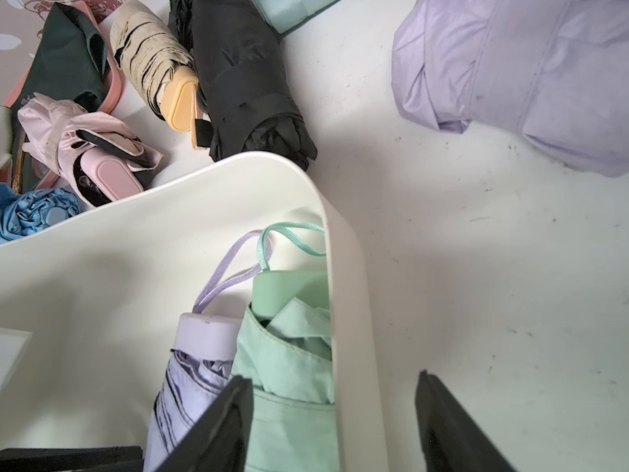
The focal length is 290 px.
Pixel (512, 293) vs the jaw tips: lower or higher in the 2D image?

In the 2D image, pixel (512, 293) appears higher than the jaw tips.

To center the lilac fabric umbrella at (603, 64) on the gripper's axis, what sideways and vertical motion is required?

The alignment correction needed for the lilac fabric umbrella at (603, 64) in the tool frame is 10.9 cm to the right and 8.9 cm up.

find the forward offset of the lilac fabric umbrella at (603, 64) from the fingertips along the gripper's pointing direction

The lilac fabric umbrella at (603, 64) is 7.0 cm ahead.

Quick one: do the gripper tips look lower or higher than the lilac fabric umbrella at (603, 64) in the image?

In the image, the gripper tips appear lower than the lilac fabric umbrella at (603, 64).

